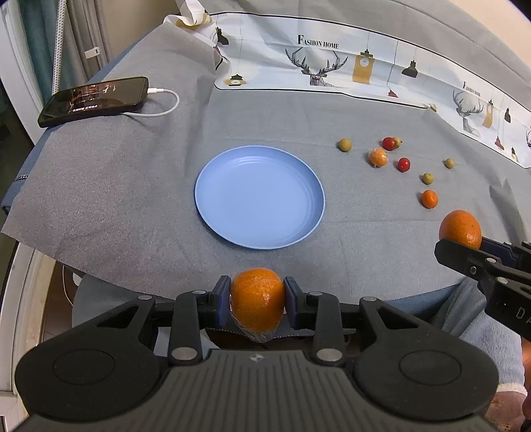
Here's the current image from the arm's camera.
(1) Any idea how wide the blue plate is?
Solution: ~20.0 centimeters
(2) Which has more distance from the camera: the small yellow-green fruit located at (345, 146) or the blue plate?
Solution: The small yellow-green fruit
